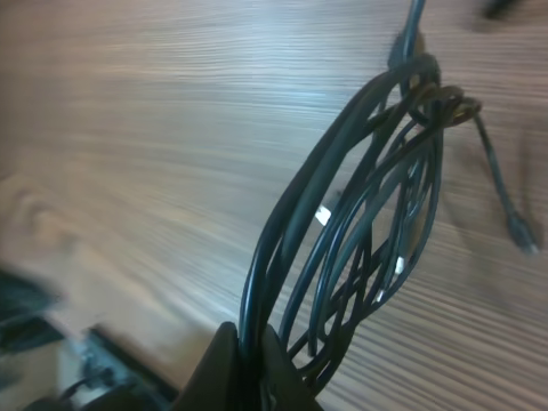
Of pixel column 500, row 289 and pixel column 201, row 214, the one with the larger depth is pixel column 201, row 214.
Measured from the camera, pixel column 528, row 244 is 8.8 in away.
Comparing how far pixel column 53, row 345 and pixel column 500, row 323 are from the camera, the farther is pixel column 53, row 345.
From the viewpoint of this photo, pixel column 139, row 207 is 17.0 in away.
